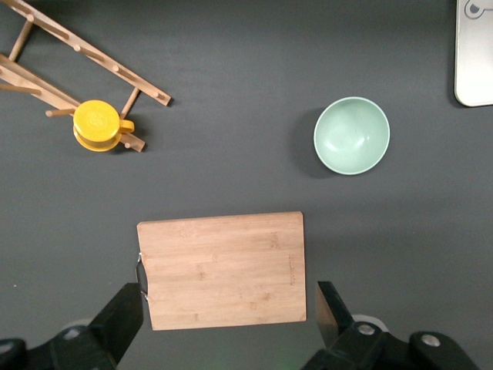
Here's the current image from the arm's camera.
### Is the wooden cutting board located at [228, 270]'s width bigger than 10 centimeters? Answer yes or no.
Yes.

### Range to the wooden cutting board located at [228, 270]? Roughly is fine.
0.61 meters.

